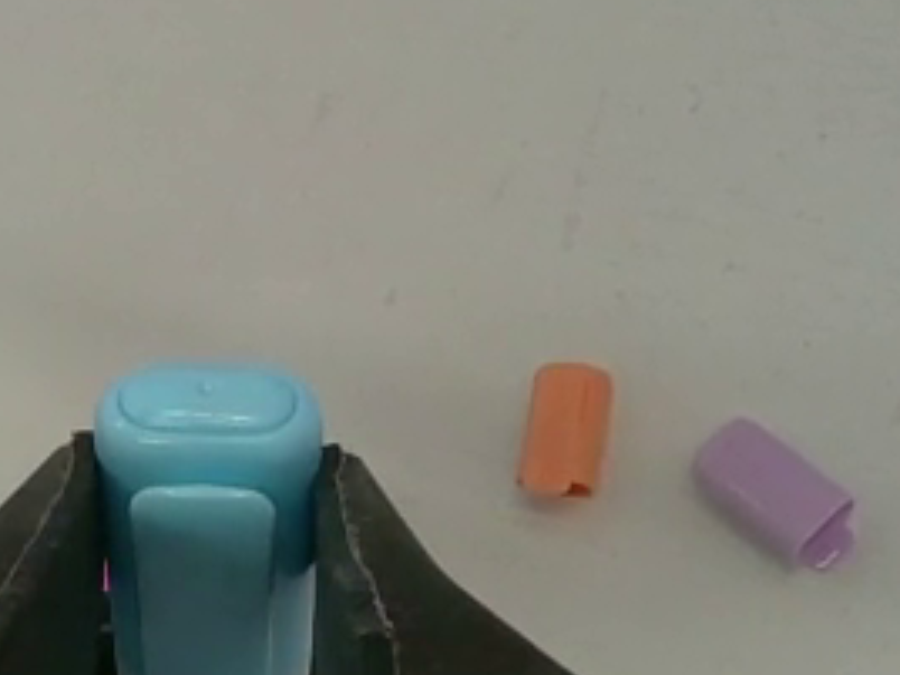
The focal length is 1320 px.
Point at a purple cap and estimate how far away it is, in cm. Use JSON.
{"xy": [753, 475], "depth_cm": 36.2}
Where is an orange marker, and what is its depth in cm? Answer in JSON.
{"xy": [569, 414], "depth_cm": 39.5}
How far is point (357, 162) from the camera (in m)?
0.49
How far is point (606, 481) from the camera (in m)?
0.40
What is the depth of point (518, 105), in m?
0.47
